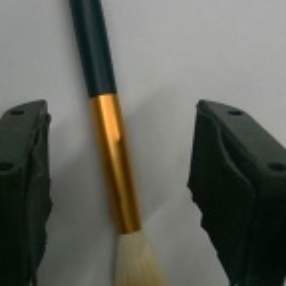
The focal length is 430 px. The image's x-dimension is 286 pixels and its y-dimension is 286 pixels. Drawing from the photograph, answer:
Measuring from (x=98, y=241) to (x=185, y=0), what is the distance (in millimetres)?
72

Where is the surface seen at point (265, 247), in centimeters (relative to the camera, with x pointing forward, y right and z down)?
(7.9, 2.1, 1.9)

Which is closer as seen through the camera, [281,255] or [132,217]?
[281,255]

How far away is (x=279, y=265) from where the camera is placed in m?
0.08

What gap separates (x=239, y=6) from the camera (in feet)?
0.43

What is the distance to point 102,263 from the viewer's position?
113 millimetres

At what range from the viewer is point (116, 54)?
119 millimetres

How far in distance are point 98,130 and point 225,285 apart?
0.185 feet

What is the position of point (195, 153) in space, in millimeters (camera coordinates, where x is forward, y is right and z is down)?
(102, 12, 3)

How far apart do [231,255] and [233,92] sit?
0.06 meters

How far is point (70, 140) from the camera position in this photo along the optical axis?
0.11 metres

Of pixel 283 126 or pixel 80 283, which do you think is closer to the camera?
pixel 80 283

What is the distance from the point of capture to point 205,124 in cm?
9.7

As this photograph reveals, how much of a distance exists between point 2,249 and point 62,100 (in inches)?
2.01

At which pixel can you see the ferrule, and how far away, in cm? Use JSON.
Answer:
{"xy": [116, 163], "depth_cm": 11.1}

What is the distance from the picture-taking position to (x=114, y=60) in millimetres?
119

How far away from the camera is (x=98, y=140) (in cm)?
11.2

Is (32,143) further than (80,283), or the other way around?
(80,283)
